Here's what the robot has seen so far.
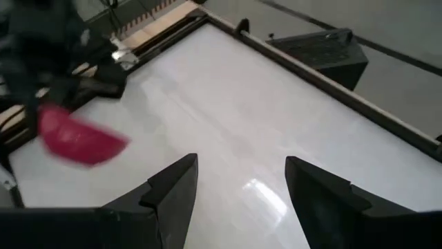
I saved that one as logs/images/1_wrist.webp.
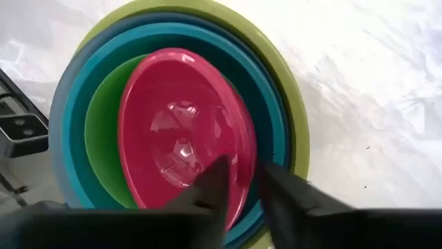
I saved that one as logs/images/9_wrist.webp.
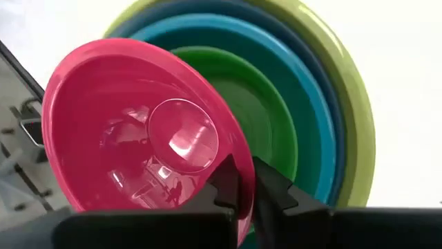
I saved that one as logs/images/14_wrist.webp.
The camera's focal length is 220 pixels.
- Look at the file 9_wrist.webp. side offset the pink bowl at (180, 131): 3.6cm left
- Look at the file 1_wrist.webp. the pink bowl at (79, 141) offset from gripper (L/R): 16.3cm left
